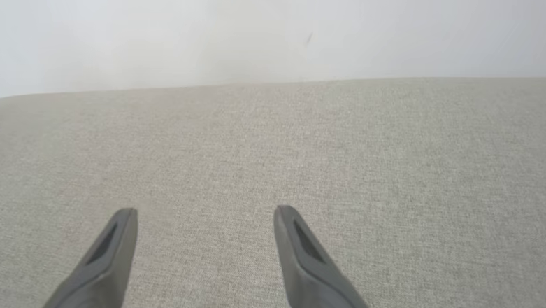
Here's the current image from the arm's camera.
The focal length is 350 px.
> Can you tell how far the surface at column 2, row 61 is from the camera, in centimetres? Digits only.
66.0
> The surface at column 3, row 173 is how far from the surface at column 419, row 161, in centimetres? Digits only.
34.7
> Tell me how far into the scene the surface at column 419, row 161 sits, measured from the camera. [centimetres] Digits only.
25.1
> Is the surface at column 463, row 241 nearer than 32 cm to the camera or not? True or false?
True
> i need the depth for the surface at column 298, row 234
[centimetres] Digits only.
9.9
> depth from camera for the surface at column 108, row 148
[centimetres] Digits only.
29.9
